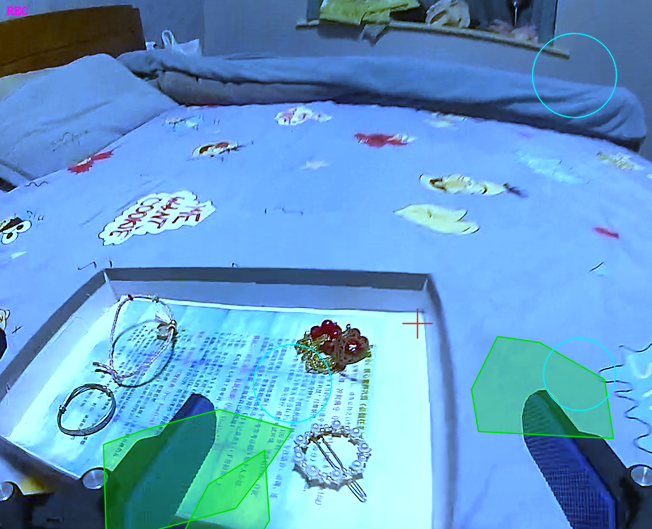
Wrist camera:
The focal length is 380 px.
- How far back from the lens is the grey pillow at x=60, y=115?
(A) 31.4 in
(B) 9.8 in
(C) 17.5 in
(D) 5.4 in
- A
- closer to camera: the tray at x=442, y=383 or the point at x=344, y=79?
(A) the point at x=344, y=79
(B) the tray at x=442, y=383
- B
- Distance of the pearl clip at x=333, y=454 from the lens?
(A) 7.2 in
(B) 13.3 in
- A
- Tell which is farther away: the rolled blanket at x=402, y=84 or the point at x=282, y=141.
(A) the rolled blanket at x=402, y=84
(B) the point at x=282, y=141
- A
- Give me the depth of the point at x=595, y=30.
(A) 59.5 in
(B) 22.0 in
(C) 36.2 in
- A
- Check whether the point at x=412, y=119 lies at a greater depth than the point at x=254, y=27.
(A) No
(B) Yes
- A
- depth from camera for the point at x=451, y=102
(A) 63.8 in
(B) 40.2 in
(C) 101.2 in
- B
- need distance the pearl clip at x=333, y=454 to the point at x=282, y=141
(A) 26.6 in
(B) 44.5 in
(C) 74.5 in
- A
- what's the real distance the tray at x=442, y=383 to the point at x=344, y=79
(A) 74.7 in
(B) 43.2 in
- B
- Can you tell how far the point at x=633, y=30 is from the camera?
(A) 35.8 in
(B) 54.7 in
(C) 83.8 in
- B
